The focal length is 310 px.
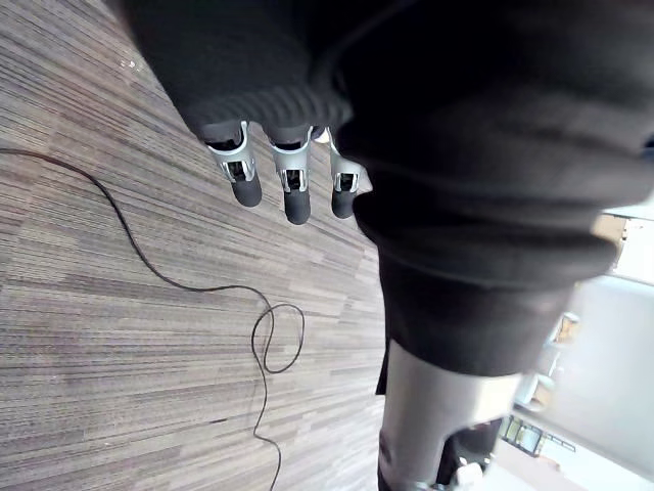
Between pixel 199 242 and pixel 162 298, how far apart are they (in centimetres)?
14.1

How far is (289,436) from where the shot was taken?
1137mm

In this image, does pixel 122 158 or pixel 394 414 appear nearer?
pixel 394 414

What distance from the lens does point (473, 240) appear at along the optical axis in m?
0.066

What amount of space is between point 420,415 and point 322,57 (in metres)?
0.109

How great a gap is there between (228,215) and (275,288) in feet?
0.920

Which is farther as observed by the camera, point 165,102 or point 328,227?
point 328,227

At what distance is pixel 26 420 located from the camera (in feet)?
1.773

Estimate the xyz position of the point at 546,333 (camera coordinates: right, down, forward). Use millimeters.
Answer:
(57, 21, 85)

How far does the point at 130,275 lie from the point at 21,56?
367mm

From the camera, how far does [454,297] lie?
77 millimetres

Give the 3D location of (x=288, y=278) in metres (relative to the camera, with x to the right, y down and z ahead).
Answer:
(-0.146, 0.071, 0.944)

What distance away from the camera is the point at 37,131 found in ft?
1.465

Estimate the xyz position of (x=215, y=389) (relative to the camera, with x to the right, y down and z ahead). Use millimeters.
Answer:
(-332, 365, 849)

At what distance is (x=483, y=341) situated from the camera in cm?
8.1

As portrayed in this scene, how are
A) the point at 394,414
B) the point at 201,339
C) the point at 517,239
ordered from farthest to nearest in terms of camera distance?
the point at 201,339
the point at 394,414
the point at 517,239

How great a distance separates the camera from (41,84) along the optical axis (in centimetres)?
43.4

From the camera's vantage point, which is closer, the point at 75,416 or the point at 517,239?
the point at 517,239

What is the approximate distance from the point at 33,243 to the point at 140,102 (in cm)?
28.3

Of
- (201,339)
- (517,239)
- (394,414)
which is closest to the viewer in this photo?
(517,239)

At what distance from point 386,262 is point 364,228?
12 millimetres

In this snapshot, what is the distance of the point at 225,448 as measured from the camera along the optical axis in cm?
92.2

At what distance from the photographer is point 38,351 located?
1.746 ft
